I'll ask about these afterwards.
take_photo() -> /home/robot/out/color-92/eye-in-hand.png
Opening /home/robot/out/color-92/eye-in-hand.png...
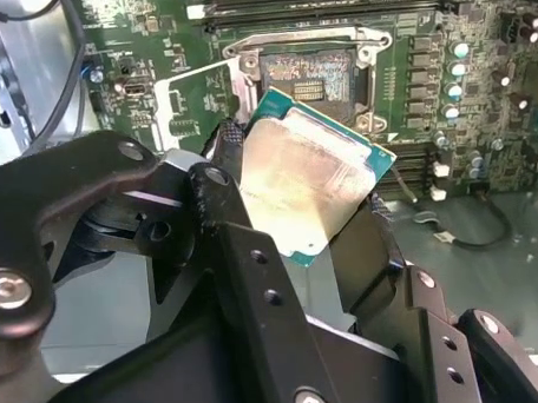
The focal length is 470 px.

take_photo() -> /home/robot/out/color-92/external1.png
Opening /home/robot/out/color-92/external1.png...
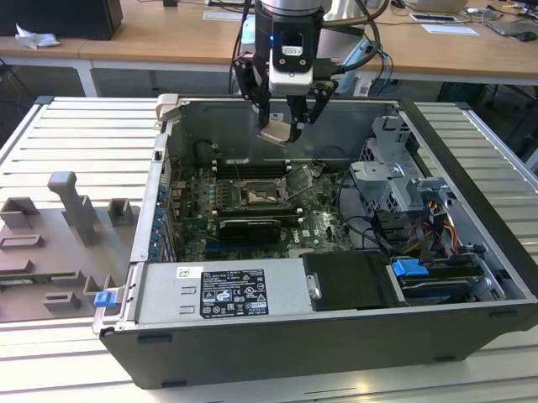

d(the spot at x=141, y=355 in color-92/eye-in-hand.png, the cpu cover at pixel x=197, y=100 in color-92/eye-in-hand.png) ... 25.9 cm
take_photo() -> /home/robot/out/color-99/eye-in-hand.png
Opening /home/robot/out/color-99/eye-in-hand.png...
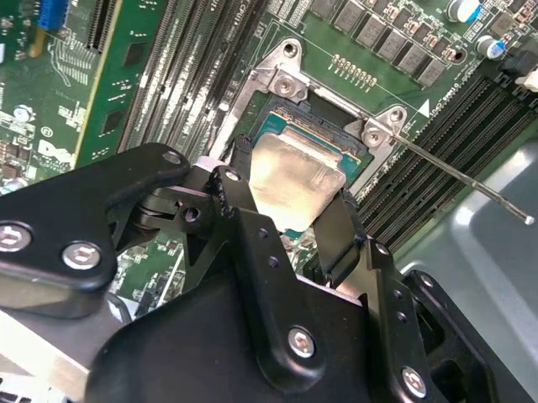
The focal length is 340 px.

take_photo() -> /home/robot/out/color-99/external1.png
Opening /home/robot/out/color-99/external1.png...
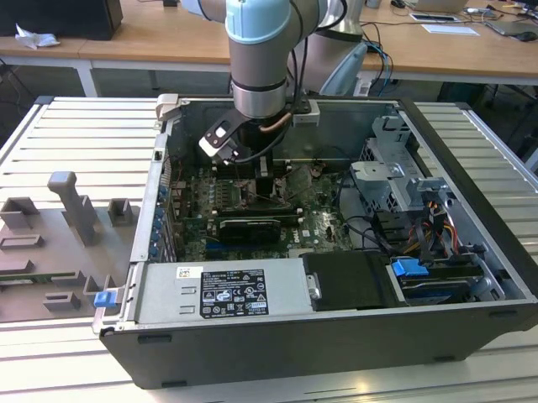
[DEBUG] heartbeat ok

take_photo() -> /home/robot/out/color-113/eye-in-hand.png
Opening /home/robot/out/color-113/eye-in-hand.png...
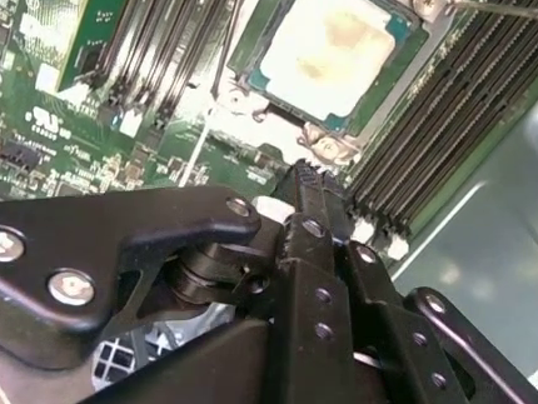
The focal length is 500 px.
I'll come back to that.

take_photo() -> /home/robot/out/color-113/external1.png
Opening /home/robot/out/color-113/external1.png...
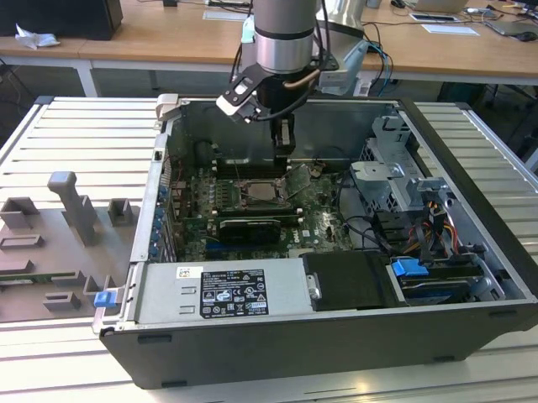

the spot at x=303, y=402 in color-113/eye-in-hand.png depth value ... 6.4 cm
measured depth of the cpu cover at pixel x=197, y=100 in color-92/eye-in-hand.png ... 30.8 cm
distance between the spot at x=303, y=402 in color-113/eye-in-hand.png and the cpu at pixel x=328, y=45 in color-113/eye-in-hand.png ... 15.9 cm
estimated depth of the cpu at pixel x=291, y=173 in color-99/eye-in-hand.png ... 14.2 cm
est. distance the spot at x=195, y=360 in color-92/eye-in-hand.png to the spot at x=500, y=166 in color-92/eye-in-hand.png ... 32.2 cm
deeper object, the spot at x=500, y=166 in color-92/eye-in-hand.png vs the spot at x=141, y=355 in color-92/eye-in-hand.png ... the spot at x=500, y=166 in color-92/eye-in-hand.png
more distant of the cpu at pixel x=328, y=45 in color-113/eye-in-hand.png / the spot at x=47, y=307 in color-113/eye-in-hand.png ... the cpu at pixel x=328, y=45 in color-113/eye-in-hand.png
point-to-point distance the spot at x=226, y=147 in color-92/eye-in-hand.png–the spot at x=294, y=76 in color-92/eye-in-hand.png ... 17.7 cm
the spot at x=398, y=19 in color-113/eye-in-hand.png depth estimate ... 19.3 cm
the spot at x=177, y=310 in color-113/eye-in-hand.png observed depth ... 10.5 cm
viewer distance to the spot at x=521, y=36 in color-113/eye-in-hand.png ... 19.8 cm
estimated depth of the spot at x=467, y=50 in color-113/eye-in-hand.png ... 20.1 cm
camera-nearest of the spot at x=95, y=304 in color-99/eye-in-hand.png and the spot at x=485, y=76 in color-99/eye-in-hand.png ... the spot at x=95, y=304 in color-99/eye-in-hand.png
